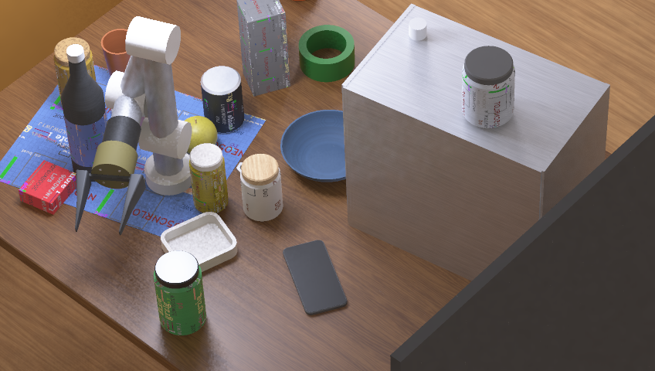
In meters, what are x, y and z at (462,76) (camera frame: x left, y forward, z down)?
(-0.220, 3.958, -0.177)

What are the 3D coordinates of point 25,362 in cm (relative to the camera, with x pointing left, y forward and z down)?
(61.9, 495.8, 36.3)

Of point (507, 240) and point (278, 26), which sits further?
point (278, 26)

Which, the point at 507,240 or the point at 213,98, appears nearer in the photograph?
the point at 507,240

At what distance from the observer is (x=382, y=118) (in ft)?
13.338

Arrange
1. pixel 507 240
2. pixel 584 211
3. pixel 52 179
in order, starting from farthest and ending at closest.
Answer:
pixel 52 179
pixel 507 240
pixel 584 211

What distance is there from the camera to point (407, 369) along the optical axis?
140.39 inches

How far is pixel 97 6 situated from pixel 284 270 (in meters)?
0.997

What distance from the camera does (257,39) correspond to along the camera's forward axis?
4448mm

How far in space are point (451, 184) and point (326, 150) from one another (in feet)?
1.411

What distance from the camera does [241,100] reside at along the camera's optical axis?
175.57 inches

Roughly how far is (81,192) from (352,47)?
678mm

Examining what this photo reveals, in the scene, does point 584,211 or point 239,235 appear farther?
point 239,235

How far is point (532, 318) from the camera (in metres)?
3.827

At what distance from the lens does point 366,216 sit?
428.5 centimetres

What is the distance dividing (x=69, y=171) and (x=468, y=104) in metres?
0.828

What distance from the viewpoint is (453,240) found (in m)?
4.188

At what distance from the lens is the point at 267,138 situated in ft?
14.702

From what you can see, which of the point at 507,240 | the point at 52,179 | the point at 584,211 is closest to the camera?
the point at 584,211

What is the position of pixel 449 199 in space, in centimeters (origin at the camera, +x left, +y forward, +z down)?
(-20.8, 411.3, 2.4)

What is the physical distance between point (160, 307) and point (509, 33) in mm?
1661

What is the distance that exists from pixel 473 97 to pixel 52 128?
943mm

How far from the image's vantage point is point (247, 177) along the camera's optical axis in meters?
4.269
